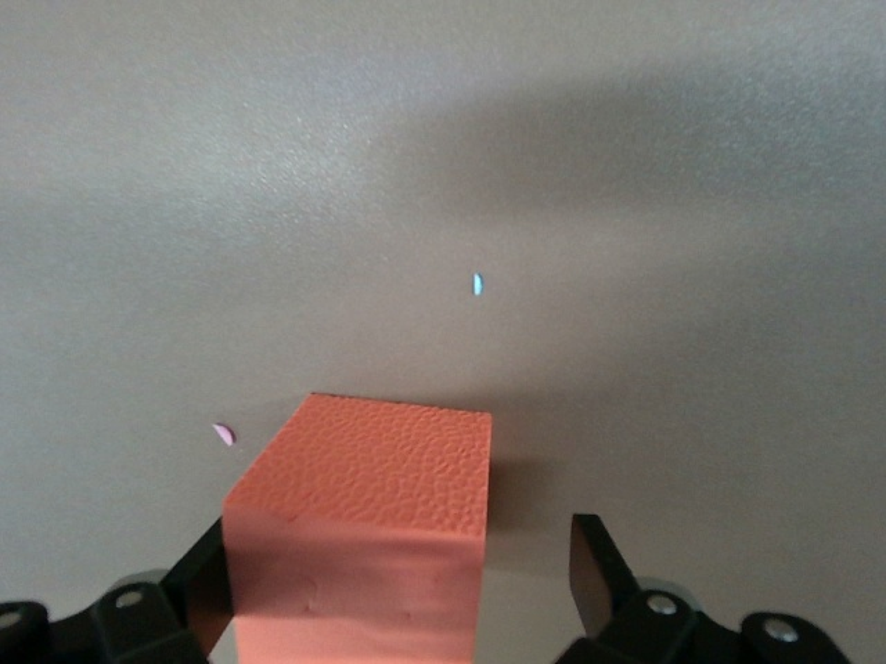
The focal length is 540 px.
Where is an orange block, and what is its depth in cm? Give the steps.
Pixel: (355, 519)
Opposite edges: (223, 525), (483, 540)
Apparent span = √((483 − 223)² + (540 − 525)²) = 260 px
Physical span ≈ 5.9 cm
Distance = focal length × physical span / apparent span = 540 × 5.9 / 260 = 12.3 cm
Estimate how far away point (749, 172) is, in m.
0.143
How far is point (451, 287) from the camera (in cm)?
16.0
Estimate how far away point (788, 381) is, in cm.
16.0
